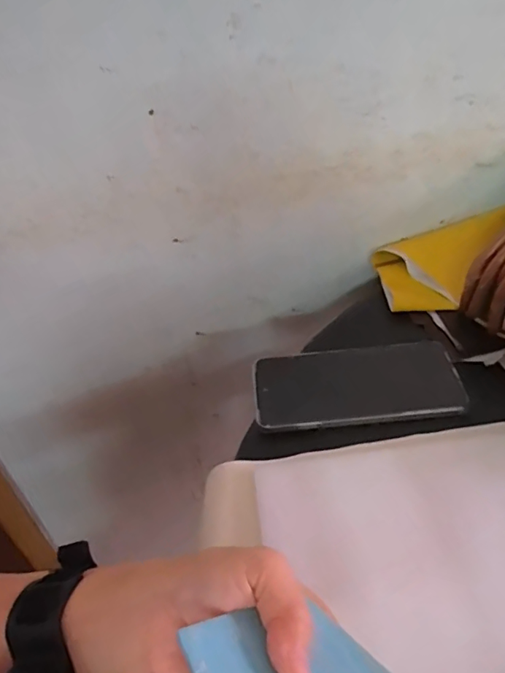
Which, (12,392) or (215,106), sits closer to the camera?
(215,106)

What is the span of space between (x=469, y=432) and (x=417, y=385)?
5.3 cm

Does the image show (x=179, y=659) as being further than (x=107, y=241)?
No

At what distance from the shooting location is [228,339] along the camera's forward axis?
2.024ft

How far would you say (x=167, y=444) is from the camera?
0.691 m

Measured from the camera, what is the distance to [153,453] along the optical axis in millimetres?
693

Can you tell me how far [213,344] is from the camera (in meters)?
0.618

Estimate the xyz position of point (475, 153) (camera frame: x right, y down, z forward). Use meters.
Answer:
(0.236, -0.194, 0.537)

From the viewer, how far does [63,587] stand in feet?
0.894

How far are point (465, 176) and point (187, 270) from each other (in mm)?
321

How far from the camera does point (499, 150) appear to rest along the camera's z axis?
1.760ft

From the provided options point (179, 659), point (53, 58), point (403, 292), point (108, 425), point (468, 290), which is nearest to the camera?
point (179, 659)

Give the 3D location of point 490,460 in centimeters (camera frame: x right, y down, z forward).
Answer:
(16.4, 8.6, 34.9)

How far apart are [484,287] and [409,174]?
177 millimetres

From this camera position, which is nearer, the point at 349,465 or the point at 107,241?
the point at 349,465

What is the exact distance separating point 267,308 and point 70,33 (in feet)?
1.124

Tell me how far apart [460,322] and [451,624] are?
0.261 meters

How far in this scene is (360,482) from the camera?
1.136ft

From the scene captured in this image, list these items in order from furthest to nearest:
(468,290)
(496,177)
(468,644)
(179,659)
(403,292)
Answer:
(496,177), (403,292), (468,290), (468,644), (179,659)

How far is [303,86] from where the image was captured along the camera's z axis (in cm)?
46.0

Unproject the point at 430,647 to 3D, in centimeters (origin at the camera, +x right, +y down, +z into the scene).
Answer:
(9.5, 16.7, 27.1)

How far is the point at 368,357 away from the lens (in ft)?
1.401

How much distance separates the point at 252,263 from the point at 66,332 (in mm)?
221
